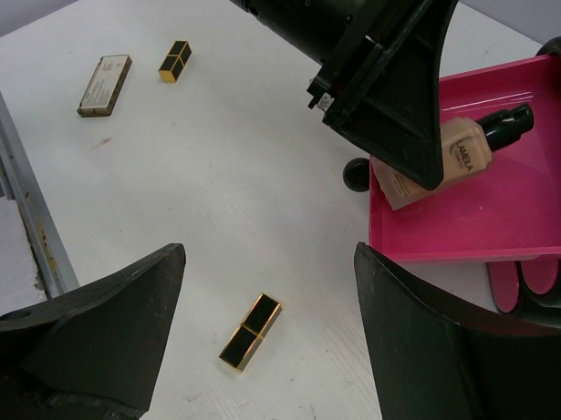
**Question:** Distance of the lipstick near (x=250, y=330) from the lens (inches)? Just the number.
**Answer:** 13.5

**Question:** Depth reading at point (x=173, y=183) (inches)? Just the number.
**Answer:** 18.5

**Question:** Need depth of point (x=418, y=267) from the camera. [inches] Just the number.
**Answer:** 14.8

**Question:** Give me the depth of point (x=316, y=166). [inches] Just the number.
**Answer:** 17.9

